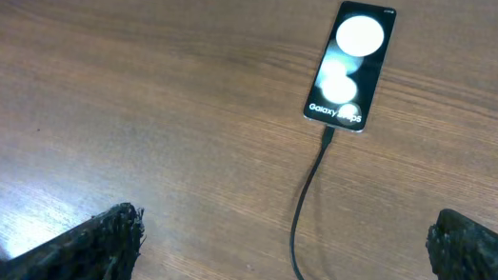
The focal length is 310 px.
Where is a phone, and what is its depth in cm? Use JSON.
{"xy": [341, 95], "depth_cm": 35.6}
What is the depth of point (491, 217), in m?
0.29
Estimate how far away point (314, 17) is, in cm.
40.7
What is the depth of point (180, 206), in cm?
34.5
